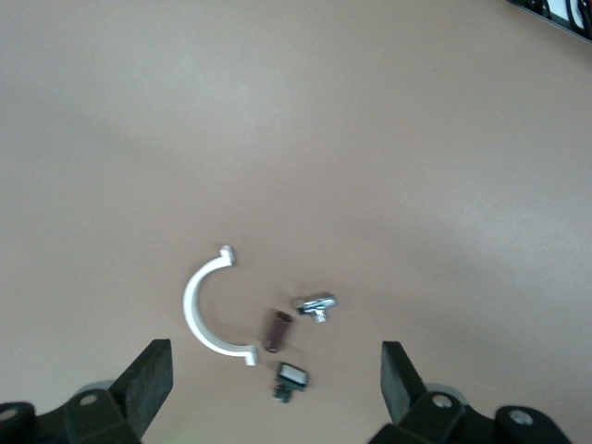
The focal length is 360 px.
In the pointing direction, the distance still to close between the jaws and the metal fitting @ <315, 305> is 38.7 centimeters.
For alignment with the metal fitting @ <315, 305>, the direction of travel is right.
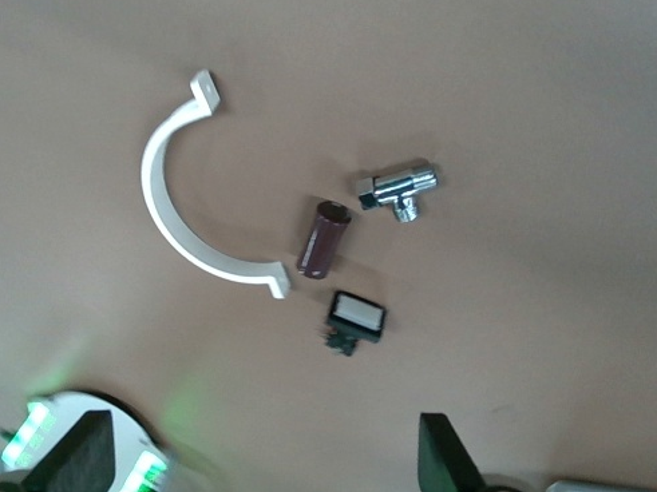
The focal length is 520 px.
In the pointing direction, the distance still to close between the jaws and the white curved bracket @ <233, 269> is 30.1 centimeters.
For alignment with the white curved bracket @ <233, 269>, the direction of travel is left.
